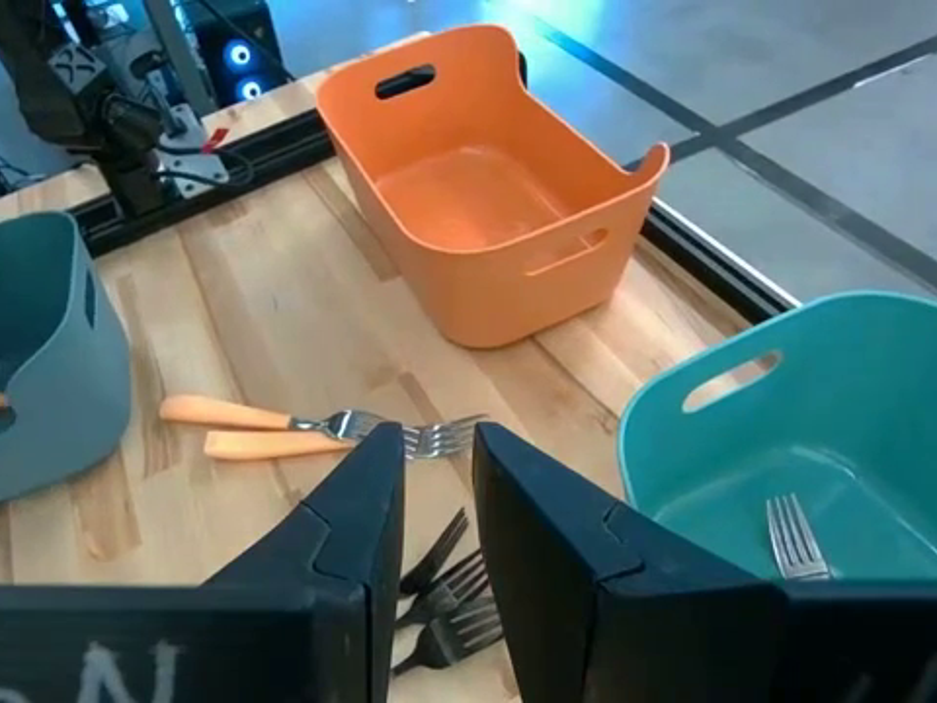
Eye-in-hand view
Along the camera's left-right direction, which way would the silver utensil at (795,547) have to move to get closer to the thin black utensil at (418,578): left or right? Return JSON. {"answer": "left"}
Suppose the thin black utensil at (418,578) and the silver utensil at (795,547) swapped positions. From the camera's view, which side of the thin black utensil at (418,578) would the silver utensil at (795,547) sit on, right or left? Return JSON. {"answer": "left"}
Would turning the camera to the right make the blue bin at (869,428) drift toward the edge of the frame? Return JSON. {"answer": "no"}
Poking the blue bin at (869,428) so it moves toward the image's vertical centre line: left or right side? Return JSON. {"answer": "right"}
